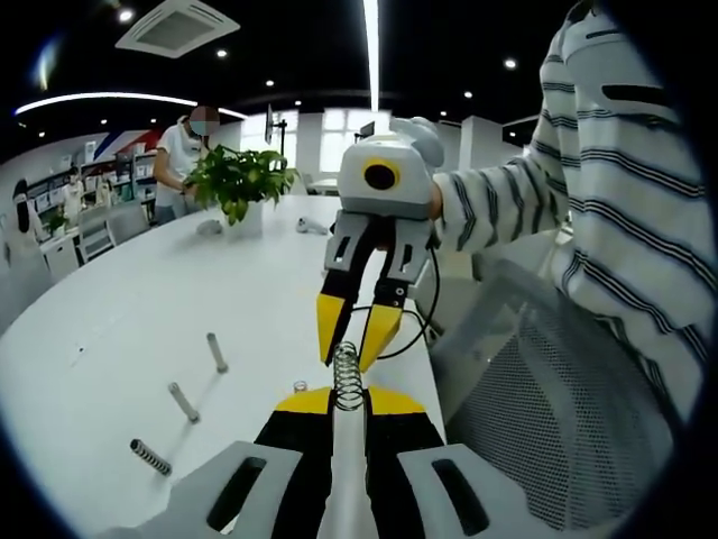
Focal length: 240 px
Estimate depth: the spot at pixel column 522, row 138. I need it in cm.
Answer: 325.8 cm.
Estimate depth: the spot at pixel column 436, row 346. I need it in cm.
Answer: 32.8 cm.
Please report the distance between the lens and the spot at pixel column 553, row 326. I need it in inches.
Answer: 7.0 in.
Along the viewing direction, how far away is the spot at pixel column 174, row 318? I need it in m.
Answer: 0.335 m.
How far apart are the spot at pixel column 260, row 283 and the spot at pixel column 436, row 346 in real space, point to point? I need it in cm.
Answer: 36.5 cm.
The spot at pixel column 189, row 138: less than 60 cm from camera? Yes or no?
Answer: No.
